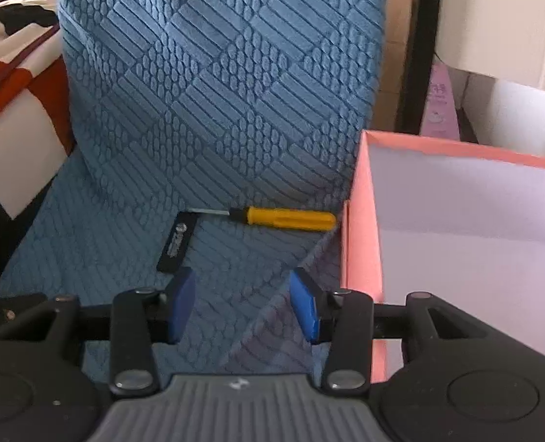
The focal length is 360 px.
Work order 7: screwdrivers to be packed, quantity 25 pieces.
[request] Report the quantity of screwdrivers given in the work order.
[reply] The work order gives 25 pieces.
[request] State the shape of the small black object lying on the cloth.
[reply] It is a flat rectangle.
[request] What distance is the point at (177, 246) from the camera at, in m?
[reply] 0.353m
[request] If you measured straight from the blue textured cloth at (226, 83) to the point at (177, 246) with a ruler, what would you get, in m?
[reply] 0.173m
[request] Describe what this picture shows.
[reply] A black gripper with blue fingertips is over a blue textured cloth on which lie a yellow-handled tool and a small black rectangular object, with a pink-edged white bin on the right.
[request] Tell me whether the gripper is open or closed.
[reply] The gripper is open.
